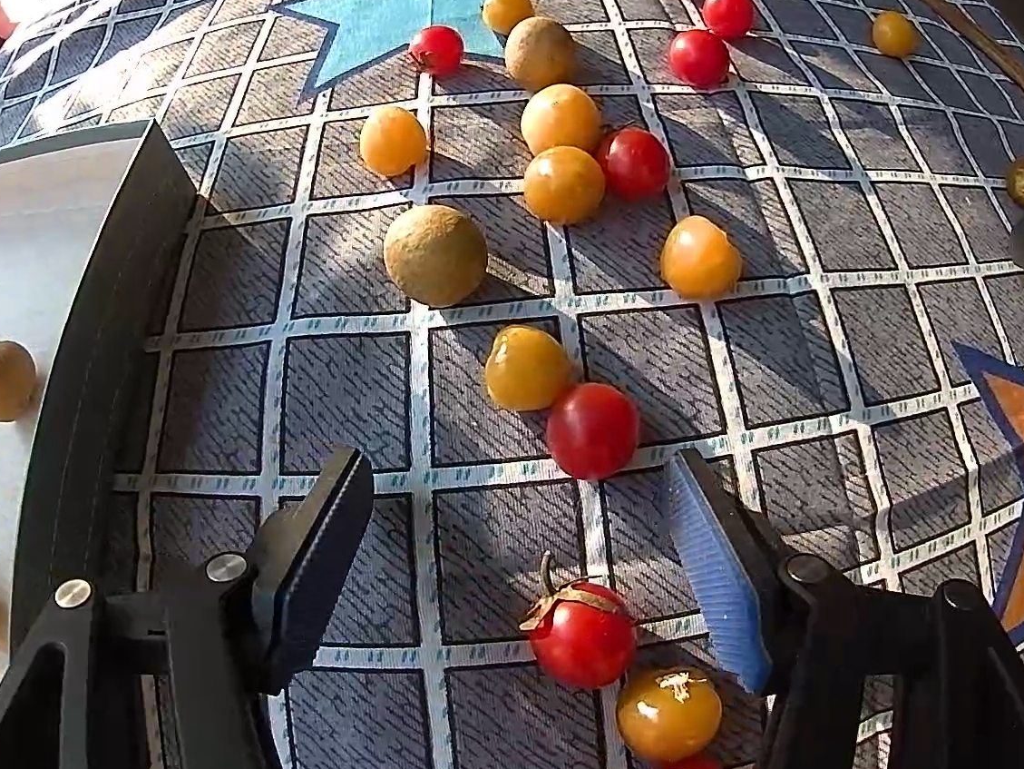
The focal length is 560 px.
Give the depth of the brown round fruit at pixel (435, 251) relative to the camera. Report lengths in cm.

13.3

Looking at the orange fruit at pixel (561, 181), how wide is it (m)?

0.022

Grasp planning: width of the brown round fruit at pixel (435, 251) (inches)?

1.0

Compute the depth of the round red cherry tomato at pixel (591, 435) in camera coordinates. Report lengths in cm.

11.7

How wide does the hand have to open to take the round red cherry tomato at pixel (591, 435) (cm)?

2.1

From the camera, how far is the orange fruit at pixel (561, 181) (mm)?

150

